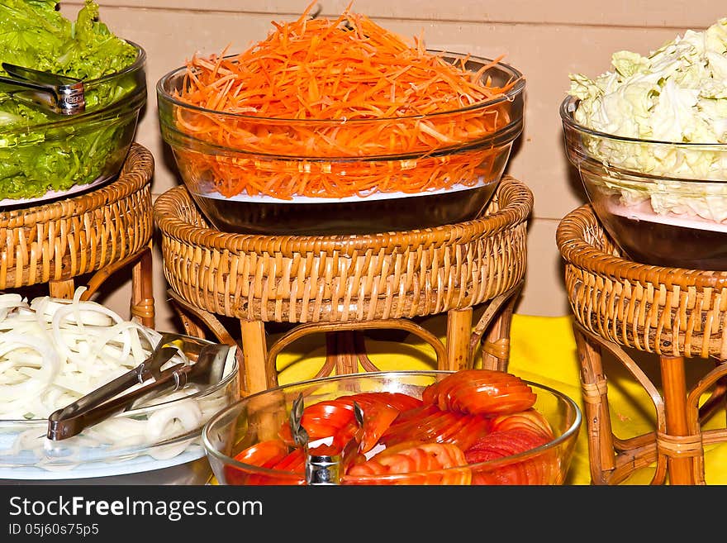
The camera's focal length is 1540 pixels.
Next: overall length of the wicker basket stand at 349,285. I need it in inches. No need to be exact. Format: JSON -> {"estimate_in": 12}
real length of the glass bowl with carrot at 339,130, in inches? No need to be exact. Format: JSON -> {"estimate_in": 12}
What's the distance to the wicker basket stand at 349,285 from the camera position, in inches? No need to be exact. Format: JSON -> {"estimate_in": 51}
